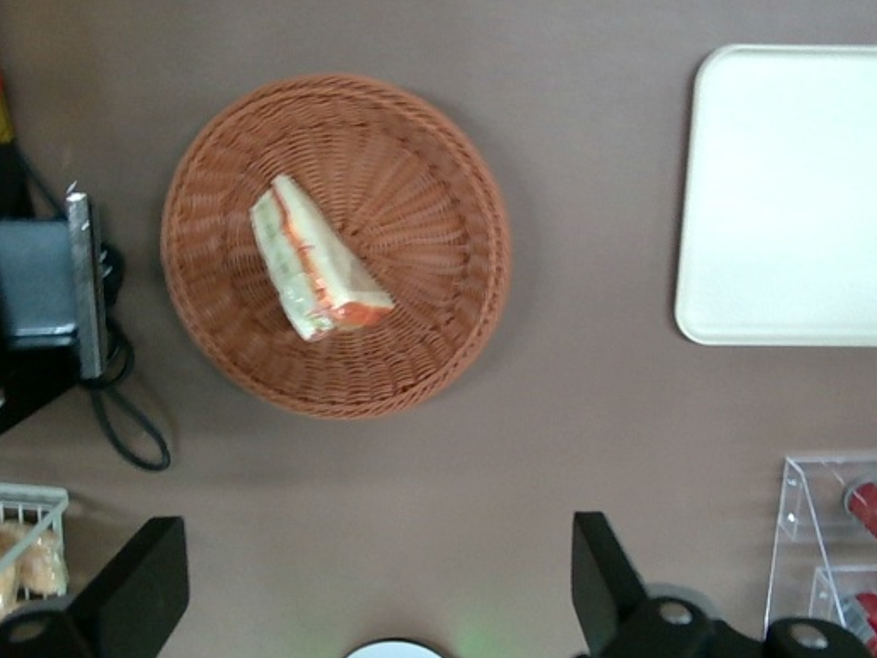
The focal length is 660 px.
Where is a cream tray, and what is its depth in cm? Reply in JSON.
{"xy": [845, 191], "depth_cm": 59.3}
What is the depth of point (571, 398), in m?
0.649
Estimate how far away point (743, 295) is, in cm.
61.8
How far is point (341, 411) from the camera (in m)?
0.593
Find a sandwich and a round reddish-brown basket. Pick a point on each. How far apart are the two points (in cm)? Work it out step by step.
Sandwich: at (317, 261), depth ≈ 50.9 cm
Round reddish-brown basket: at (429, 225), depth ≈ 58.7 cm
Difference across the image ≈ 9.0 cm
Depth difference = 58.7 − 50.9 = 7.8 cm
Total distance = √(difference across the image² + depth difference²) = √(9.0² + 7.8²) = 11.9 cm
